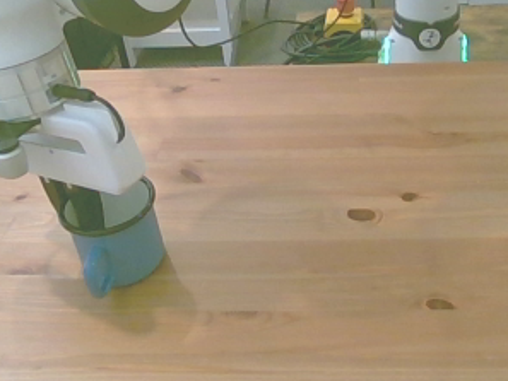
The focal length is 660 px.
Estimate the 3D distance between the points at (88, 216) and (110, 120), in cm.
14.2
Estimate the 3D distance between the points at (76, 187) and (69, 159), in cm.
4.4
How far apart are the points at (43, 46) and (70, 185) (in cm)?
14.2
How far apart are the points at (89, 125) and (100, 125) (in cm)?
0.9
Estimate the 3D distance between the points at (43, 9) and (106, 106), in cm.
9.8
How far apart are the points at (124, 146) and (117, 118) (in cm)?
2.9
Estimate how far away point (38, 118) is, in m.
0.578
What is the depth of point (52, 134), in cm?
58.5
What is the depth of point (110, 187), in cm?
57.6
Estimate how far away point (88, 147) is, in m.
0.562
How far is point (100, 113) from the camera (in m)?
0.553
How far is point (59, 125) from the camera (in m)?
0.567
